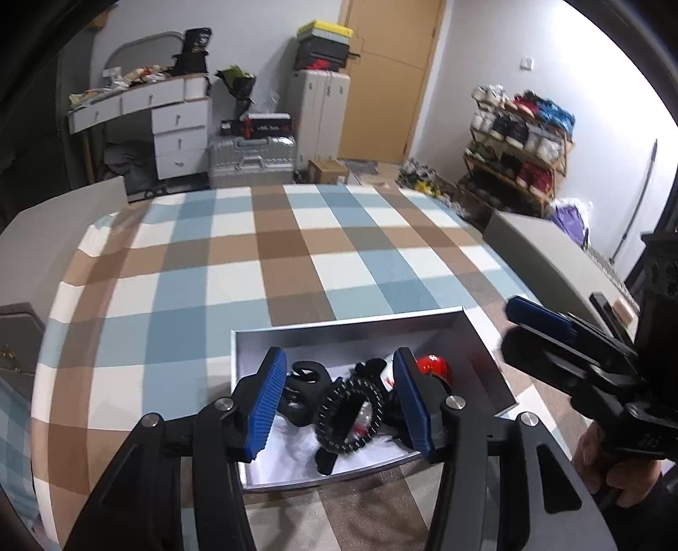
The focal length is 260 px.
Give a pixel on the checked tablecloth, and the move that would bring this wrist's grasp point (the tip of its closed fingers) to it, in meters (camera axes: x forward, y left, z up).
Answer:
(297, 263), offset (0.177, 0.050, 0.066)

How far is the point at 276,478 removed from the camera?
0.461ft

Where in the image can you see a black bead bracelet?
(348, 418)

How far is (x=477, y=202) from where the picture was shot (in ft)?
4.667

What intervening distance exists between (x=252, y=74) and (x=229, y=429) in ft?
6.122

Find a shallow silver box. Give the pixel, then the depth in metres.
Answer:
(339, 329), 0.177 metres

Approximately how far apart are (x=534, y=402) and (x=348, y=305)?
0.239 metres

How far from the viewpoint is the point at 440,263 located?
0.361 meters

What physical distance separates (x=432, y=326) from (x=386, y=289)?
10.1 centimetres

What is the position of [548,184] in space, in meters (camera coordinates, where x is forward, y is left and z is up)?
(0.970, -1.110, 0.561)

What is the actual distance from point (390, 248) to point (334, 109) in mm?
1377

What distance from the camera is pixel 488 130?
112.4cm

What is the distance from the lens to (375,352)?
21.2cm

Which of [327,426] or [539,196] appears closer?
[327,426]

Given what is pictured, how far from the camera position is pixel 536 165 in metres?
0.990

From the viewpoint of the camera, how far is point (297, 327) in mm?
165

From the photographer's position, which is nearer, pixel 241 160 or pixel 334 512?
pixel 334 512

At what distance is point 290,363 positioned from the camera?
0.191 meters

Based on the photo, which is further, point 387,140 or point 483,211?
point 387,140

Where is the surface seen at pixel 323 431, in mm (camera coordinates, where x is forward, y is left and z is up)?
(140, 9, -84)
